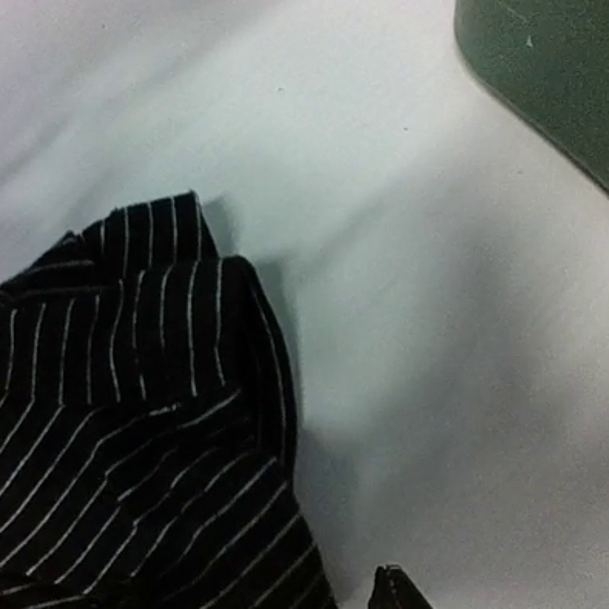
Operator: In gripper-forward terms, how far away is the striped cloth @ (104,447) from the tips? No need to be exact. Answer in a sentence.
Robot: The remaining forward travel before the fingers are even with the striped cloth @ (104,447) is 1 inch.
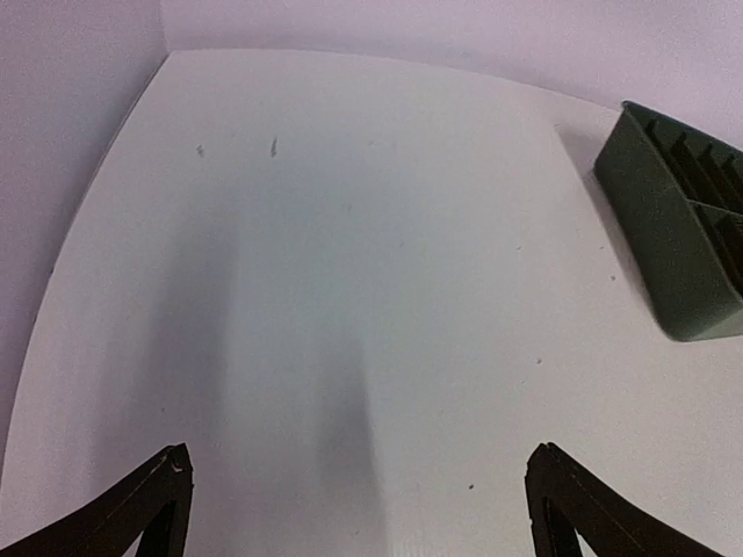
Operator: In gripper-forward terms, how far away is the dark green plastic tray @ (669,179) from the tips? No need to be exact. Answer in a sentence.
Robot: The remaining forward travel before the fingers are even with the dark green plastic tray @ (669,179) is 8 inches.
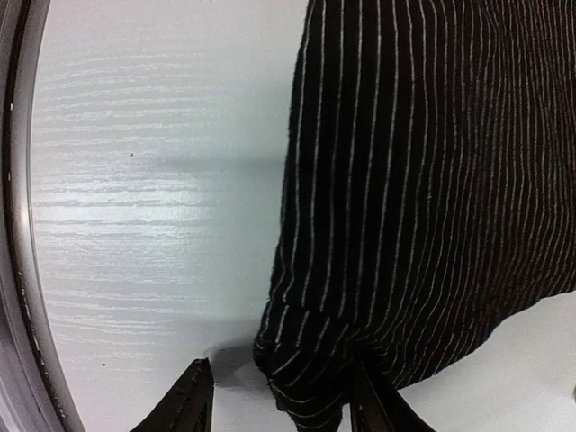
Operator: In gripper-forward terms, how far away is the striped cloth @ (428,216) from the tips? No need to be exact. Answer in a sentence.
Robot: The remaining forward travel before the fingers are even with the striped cloth @ (428,216) is 1 inch.
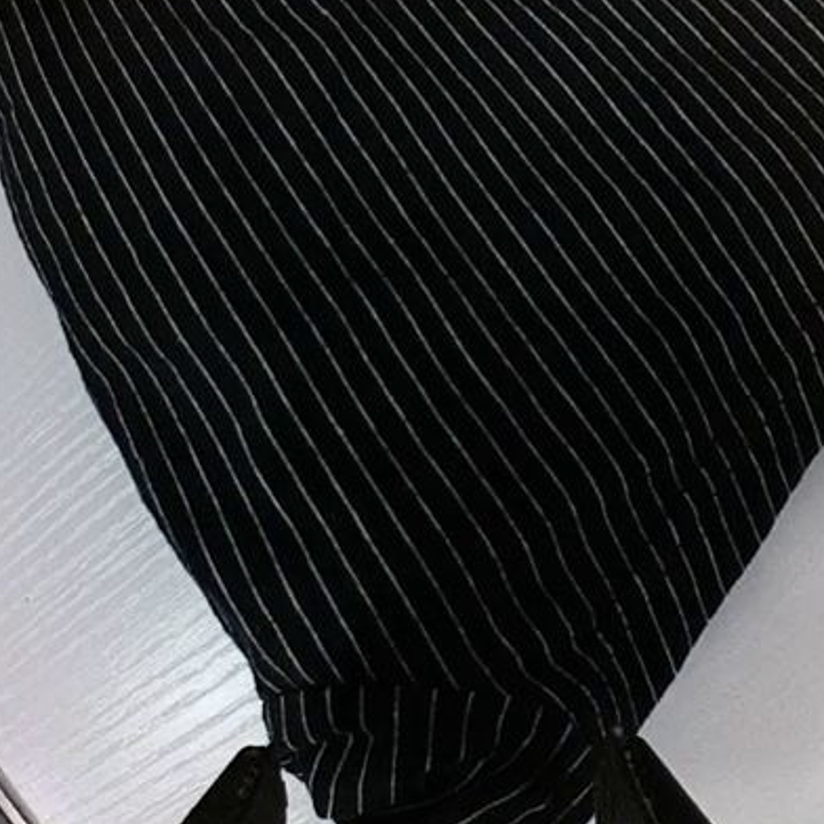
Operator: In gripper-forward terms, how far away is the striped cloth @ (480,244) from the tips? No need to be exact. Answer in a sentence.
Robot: The remaining forward travel before the fingers are even with the striped cloth @ (480,244) is 3 inches.
